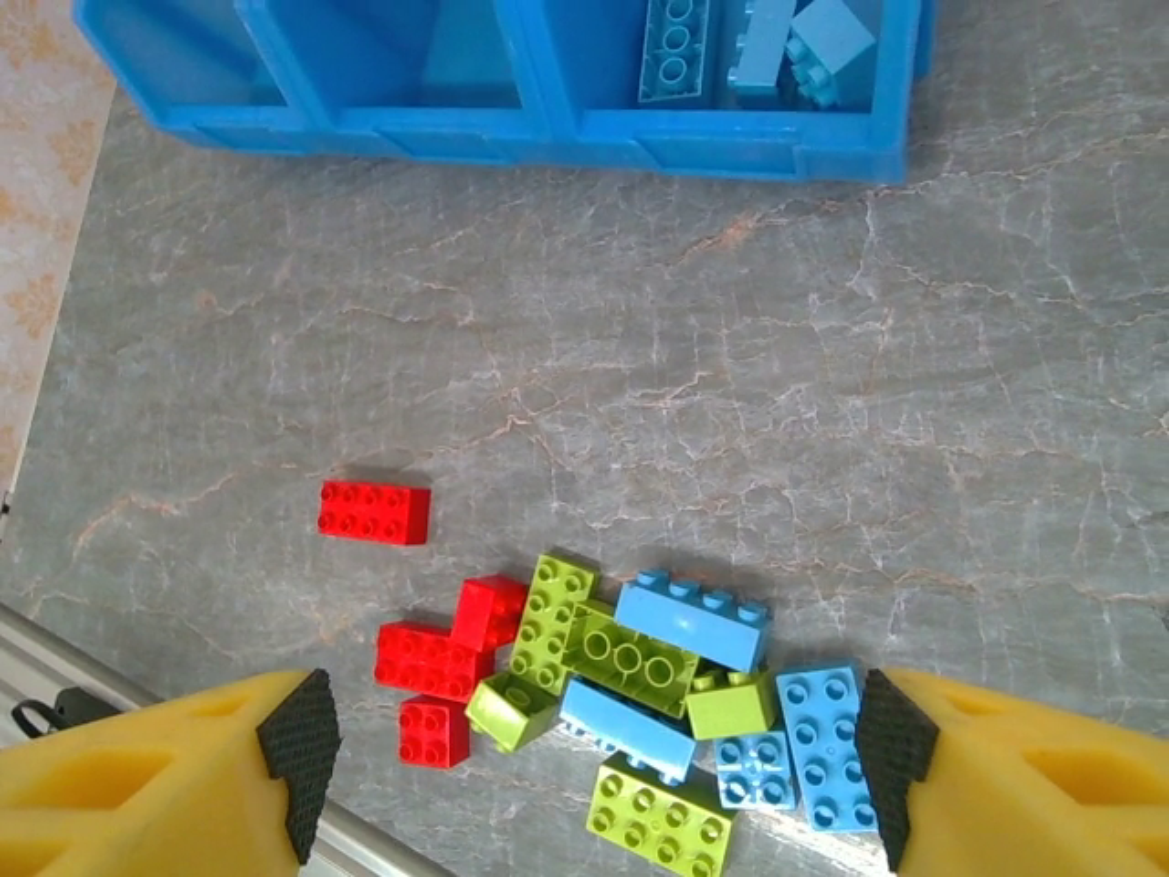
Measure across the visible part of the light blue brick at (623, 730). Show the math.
Physical size: about 6.3 cm
Endpoints: (562, 700), (690, 764)
Size in the image = sqrt((690 - 562)^2 + (764 - 700)^2) = 143 px
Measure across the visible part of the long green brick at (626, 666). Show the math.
Physical size: about 2.9 cm
Endpoints: (616, 690), (641, 635)
Size in the image = sqrt((641 - 616)^2 + (690 - 635)^2) = 60 px
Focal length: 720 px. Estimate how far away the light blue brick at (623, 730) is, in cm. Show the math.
Distance = focal length * physical size / size in the image = 720 * 6.3 / 143 = 31.7 cm
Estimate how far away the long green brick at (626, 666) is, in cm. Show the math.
Distance = focal length * physical size / size in the image = 720 * 2.9 / 60 = 34.8 cm
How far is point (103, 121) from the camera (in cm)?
64.6
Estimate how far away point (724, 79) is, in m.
0.35
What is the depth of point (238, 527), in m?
0.47
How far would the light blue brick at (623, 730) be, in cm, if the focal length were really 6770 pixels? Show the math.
Distance = focal length * physical size / size in the image = 6770 * 6.3 / 143 = 298.3 cm
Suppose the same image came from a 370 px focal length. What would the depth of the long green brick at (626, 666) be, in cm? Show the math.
Distance = focal length * physical size / size in the image = 370 * 2.9 / 60 = 17.9 cm
